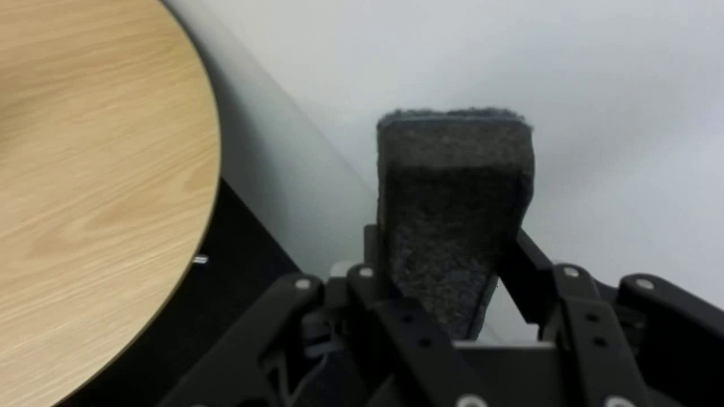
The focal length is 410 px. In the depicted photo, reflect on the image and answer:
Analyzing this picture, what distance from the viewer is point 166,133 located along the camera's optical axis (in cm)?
58.3

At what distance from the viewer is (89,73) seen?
1.894 ft

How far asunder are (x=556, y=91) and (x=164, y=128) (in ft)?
1.718

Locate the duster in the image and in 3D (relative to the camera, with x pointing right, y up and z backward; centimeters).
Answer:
(459, 187), at (2.9, 0.6, -12.9)

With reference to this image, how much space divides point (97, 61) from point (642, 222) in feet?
2.213

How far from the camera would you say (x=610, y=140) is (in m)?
0.239

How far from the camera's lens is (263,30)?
1.601 feet

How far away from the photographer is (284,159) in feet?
2.346

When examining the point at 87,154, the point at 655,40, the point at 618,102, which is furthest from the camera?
the point at 87,154

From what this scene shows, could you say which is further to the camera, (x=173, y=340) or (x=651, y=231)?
(x=173, y=340)

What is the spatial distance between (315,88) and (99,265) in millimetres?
342

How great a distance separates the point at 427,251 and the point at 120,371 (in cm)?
127.9

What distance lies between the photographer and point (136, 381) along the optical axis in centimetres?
113.6

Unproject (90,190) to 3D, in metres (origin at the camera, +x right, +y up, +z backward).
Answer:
(-0.353, 0.019, -0.533)

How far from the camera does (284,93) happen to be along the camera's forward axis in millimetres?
551

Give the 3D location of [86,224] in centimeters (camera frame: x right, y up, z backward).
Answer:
(-34.9, -2.5, -51.9)

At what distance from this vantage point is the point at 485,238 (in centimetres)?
14.2

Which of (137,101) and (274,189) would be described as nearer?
(137,101)
